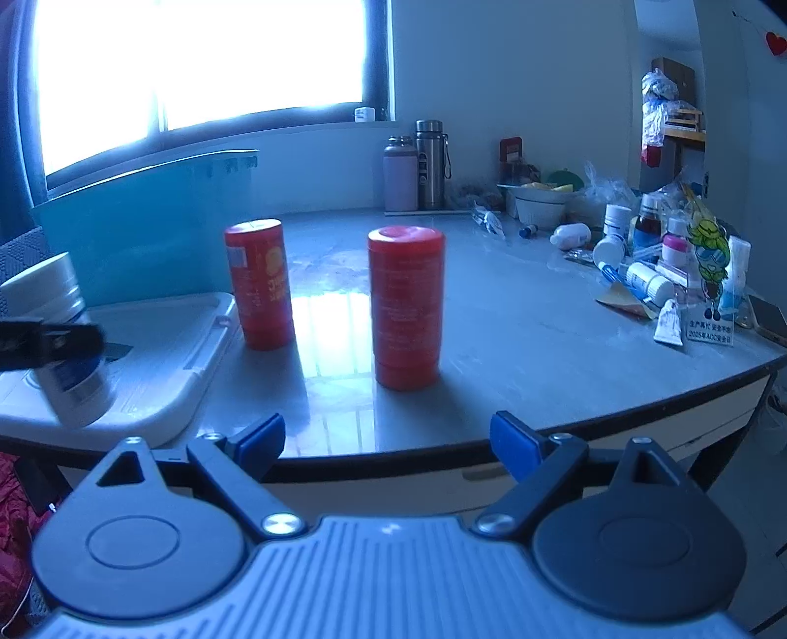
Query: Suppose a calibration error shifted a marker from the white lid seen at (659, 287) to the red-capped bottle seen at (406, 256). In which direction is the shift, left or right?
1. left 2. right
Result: 1
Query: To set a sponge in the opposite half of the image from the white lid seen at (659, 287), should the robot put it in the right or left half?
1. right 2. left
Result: 2
